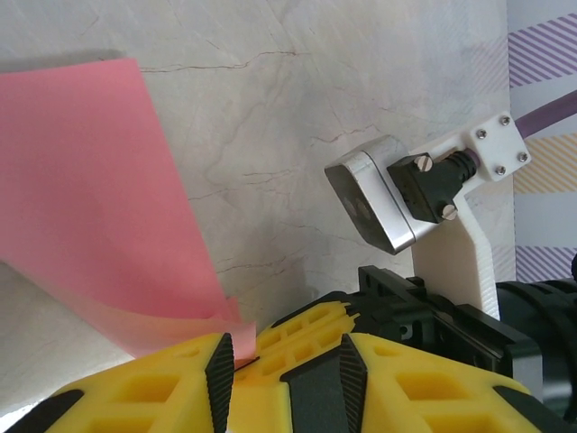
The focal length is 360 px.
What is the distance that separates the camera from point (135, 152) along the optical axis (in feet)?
0.418

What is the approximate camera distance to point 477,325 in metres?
0.119

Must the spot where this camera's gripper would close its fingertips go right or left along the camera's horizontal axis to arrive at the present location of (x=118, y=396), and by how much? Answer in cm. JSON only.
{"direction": "left", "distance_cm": 3.0}

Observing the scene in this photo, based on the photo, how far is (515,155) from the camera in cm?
11.8

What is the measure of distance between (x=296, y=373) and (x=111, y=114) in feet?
0.359

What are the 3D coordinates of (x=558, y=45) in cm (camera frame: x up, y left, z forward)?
(25.4, -40.6, 51.8)

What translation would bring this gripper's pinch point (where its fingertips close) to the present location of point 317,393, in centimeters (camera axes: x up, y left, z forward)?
(-2.4, -1.1, 2.6)

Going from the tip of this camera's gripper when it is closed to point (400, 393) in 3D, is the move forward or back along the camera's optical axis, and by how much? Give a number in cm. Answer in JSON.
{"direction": "back", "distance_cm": 3.2}

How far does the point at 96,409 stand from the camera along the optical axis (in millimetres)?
57

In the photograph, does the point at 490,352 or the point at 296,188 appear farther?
the point at 296,188

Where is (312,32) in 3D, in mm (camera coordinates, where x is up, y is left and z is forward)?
(105, -16, 198)

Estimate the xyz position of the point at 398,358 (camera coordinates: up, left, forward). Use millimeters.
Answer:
(-29, -24, 73)

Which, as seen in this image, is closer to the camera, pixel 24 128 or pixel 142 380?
pixel 142 380

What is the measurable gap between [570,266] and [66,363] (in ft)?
2.177

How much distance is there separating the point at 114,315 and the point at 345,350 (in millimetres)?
82

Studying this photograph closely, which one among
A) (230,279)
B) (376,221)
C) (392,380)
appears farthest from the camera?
(230,279)

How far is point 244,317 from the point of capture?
0.535 ft

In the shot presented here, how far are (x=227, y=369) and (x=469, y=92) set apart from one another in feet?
1.363

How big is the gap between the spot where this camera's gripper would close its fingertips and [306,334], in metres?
0.053

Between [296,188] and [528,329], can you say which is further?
[296,188]

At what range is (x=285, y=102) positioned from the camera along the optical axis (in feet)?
0.598

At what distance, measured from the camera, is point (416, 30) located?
0.294 metres

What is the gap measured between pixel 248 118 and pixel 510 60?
1.915 ft

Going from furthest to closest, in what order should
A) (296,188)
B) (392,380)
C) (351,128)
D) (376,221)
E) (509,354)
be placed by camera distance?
1. (351,128)
2. (296,188)
3. (376,221)
4. (509,354)
5. (392,380)

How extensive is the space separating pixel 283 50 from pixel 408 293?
13.3 centimetres

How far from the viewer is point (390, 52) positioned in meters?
0.263

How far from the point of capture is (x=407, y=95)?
28.3 centimetres
